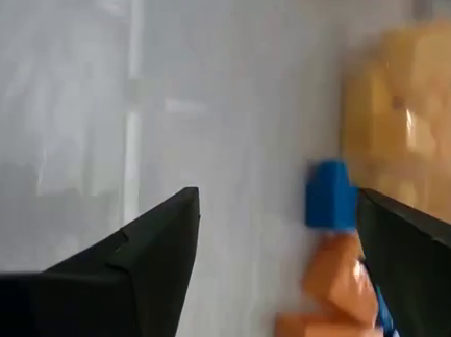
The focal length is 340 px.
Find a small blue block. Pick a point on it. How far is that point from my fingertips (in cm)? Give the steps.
Where the fingertips would meet: at (278, 207), depth ≈ 10.9 cm
Small blue block: at (331, 196), depth ≈ 26.5 cm
Forward = object depth − fingertip depth = 26.5 − 10.9 = 15.6 cm
Right of the fingertips ≈ 5.7 cm
Down from the fingertips ≈ 1.8 cm
Total distance = √(forward² + right² + down²) = √(15.6² + 5.7² + 1.8²) = 16.7 cm
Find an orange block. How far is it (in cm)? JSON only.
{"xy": [335, 281], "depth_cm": 25.6}
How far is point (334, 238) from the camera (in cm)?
28.7
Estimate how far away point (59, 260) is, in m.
0.18
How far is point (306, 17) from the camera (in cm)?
31.8
